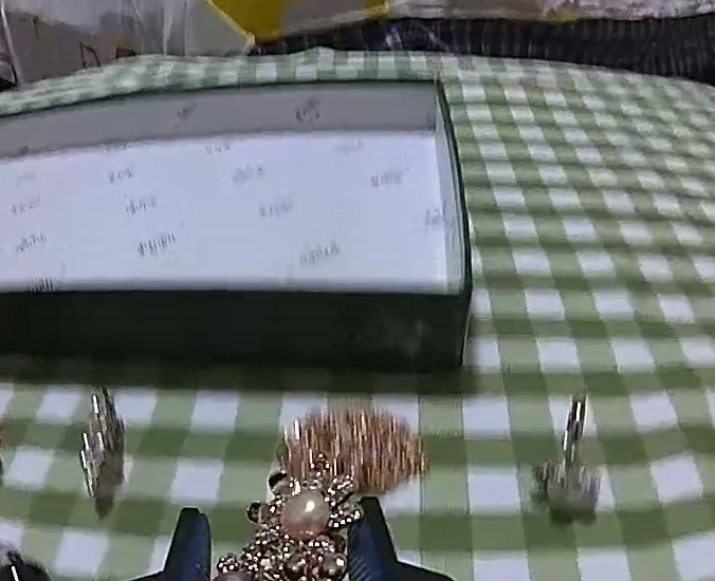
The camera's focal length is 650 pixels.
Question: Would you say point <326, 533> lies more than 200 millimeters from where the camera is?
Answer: No.

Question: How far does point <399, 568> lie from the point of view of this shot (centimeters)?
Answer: About 9.4 centimeters.

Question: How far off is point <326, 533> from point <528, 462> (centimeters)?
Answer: It comes to 8.7 centimeters.

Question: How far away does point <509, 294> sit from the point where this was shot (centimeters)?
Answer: The depth is 25.1 centimeters.

